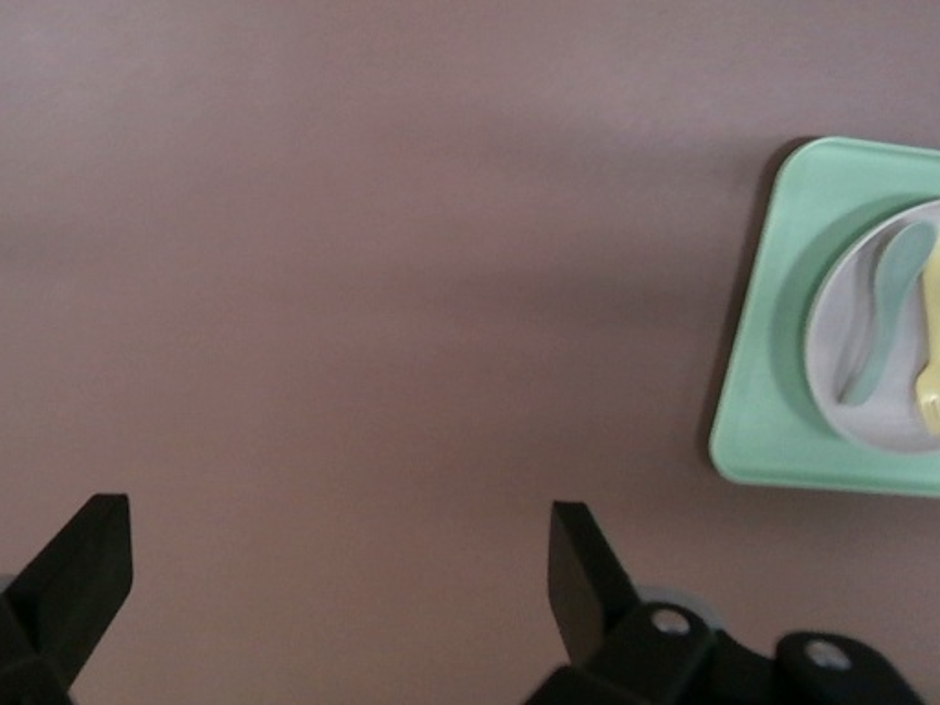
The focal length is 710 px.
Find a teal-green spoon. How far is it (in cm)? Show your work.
Pixel: (904, 256)
Edges: (845, 403), (918, 223)
Size in the image = sqrt((918 - 845)^2 + (403 - 223)^2) = 194 px
Actual size: about 14.0 cm
Distance from the camera = focal length * actual size / size in the image = 710 * 14.0 / 194 = 51.2 cm
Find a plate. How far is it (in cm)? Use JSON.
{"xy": [887, 425], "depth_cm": 53.7}
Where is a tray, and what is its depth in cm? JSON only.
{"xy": [839, 186], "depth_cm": 50.3}
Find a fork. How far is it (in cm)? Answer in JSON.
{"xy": [933, 384], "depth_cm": 52.8}
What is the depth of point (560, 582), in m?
0.14
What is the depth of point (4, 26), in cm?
43.9
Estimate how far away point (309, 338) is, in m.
0.50
